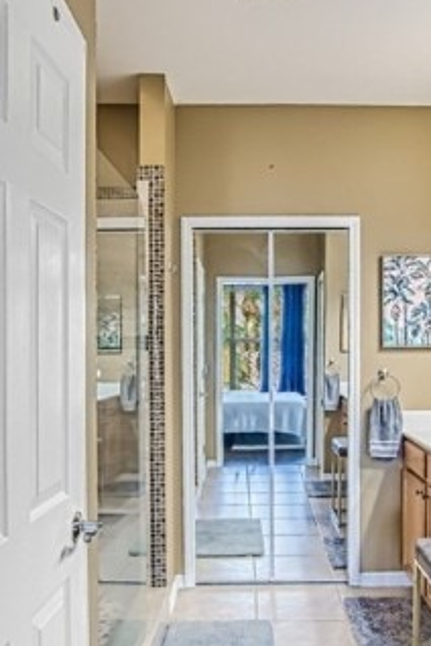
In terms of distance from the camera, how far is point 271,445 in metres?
4.30

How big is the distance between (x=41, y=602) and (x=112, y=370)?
1772 millimetres

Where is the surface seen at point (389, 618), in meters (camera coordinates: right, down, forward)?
(0.85, 1.46, 3.48)

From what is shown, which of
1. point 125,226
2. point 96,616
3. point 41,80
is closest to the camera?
point 41,80

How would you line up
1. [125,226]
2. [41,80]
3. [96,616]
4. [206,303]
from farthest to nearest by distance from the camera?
[206,303]
[125,226]
[96,616]
[41,80]

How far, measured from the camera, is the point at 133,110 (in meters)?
4.37

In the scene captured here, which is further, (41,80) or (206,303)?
(206,303)

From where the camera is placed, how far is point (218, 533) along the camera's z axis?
450 centimetres

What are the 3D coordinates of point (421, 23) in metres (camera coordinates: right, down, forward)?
(0.88, -1.26, 3.21)

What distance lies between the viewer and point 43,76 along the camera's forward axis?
161cm

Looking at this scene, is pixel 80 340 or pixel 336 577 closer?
pixel 80 340

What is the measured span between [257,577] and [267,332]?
55.4 inches

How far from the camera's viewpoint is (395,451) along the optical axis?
3974mm

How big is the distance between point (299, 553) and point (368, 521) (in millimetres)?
539

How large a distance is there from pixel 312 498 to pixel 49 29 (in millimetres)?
3536

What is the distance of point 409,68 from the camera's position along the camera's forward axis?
3692mm

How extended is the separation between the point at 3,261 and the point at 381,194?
3.21 m

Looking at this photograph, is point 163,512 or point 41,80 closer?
point 41,80

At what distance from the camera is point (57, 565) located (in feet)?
5.18

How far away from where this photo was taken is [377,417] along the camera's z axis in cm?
402

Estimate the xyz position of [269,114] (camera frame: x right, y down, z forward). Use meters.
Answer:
(0.32, -1.14, 4.28)

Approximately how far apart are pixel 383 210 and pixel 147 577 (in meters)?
2.35

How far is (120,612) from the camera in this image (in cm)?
299
